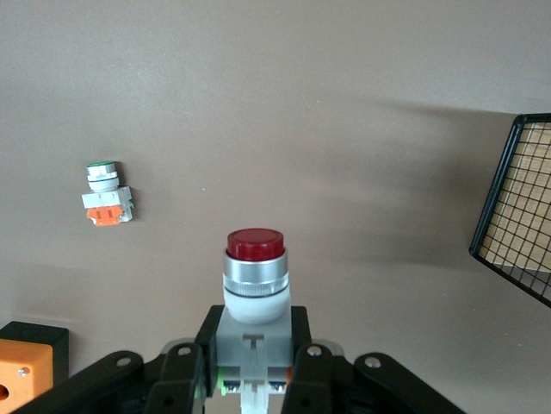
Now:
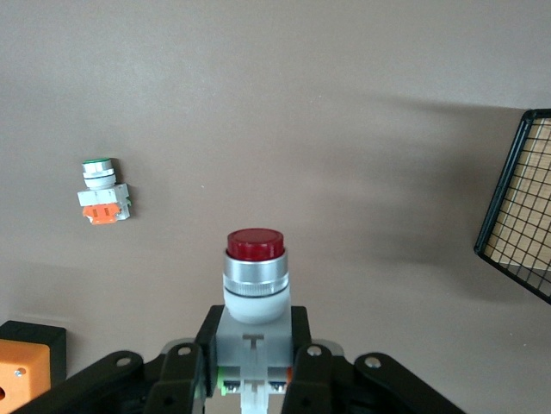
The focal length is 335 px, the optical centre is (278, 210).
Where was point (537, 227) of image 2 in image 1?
[529, 227]
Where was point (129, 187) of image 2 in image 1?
[132, 190]
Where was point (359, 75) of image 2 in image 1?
[356, 81]
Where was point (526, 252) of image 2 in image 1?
[519, 252]
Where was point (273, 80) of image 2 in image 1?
[272, 86]
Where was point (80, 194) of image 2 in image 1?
[84, 196]
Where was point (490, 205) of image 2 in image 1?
[484, 207]
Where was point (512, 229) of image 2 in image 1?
[505, 230]
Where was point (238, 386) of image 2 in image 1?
moved
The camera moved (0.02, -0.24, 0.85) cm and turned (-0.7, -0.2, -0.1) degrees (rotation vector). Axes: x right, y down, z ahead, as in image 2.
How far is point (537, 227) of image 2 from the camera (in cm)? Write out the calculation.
Same point in image 1: (529, 227)
Lens distortion: small
Corrected for the turn = (529, 227) rotated by (0.7, 0.2, 0.1) degrees = (531, 223)
Parallax in x = 531 - 537 = -6 px, too small to triangulate
Estimated depth ≈ 30.7 cm
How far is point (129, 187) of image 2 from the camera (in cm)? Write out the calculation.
Same point in image 1: (132, 190)
Lens distortion: small
Corrected for the turn = (132, 190) rotated by (0.7, 0.2, 0.1) degrees = (133, 186)
Parallax in x = 133 - 129 = 4 px, too small to triangulate
Estimated depth ≈ 34.9 cm
